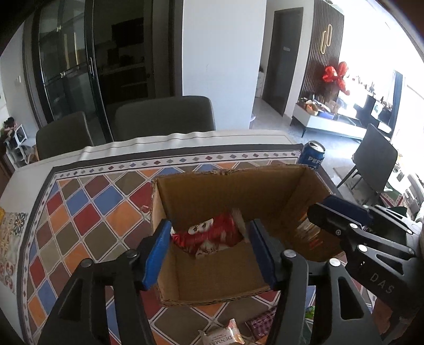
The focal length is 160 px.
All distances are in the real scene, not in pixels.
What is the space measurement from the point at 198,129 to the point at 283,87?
2698 mm

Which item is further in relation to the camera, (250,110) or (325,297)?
(250,110)

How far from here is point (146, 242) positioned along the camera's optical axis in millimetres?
83

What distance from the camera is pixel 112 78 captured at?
2206 millimetres

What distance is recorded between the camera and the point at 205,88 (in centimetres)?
109.8

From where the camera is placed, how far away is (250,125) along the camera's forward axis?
1.83 meters

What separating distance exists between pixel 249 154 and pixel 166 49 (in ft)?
3.71

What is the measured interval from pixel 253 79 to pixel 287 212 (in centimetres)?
119.6

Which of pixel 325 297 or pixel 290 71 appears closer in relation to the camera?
pixel 325 297

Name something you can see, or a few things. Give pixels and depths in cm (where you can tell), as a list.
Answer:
- open cardboard box (238, 191): 22.7 cm
- red snack packet (209, 233)
- tablecloth (87, 212): 30.5 cm

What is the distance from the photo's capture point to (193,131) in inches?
22.35

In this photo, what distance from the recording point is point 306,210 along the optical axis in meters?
0.23

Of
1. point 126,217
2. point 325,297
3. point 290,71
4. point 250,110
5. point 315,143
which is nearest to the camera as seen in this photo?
point 325,297

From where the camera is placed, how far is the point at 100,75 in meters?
2.07

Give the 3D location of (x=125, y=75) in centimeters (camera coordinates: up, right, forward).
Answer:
(193.4, -156.4, 224.6)

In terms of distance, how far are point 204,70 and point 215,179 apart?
44.13 inches

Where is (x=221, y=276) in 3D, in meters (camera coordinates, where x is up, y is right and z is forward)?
(-0.161, 0.020, 0.237)

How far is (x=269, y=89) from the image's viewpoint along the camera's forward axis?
281.8 centimetres
